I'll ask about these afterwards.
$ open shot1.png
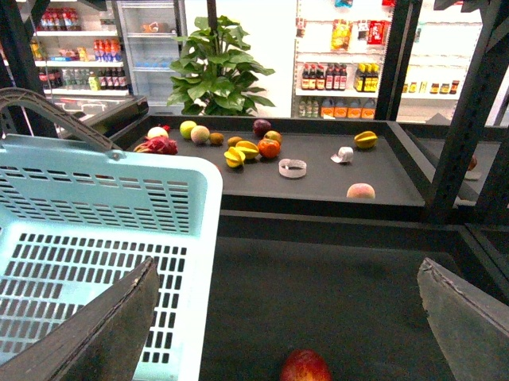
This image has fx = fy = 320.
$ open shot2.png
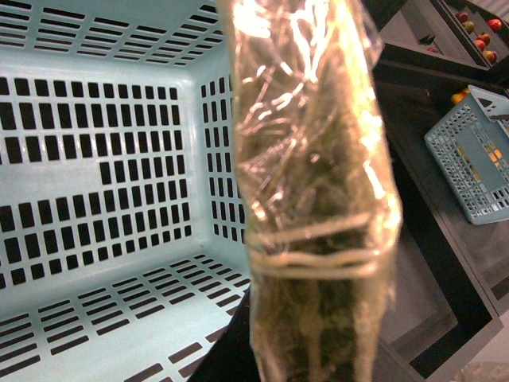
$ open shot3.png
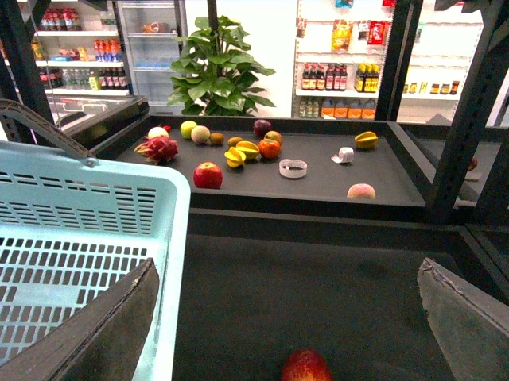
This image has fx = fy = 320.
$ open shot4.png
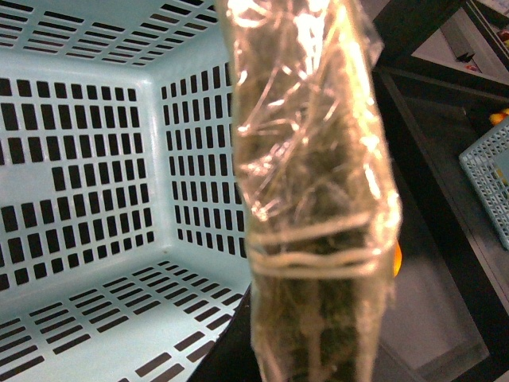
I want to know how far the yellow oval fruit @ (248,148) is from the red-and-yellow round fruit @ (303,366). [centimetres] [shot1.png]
89.3 centimetres.

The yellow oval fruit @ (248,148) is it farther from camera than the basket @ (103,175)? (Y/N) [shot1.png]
Y.

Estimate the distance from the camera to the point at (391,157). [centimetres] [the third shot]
130.0 centimetres.

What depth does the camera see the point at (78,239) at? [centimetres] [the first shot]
49.6 centimetres.

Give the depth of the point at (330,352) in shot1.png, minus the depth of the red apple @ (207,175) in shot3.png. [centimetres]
-45.9 centimetres.

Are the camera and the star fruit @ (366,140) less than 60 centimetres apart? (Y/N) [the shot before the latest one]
N.

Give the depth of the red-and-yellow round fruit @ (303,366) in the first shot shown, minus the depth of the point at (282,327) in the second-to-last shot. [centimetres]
-14.4 centimetres.

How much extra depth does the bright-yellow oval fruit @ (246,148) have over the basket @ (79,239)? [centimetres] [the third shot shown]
74.1 centimetres.

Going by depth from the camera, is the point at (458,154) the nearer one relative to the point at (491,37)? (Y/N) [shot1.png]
N.

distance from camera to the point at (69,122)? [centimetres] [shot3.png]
126.1 centimetres.

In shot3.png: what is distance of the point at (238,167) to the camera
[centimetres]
121.6 centimetres.

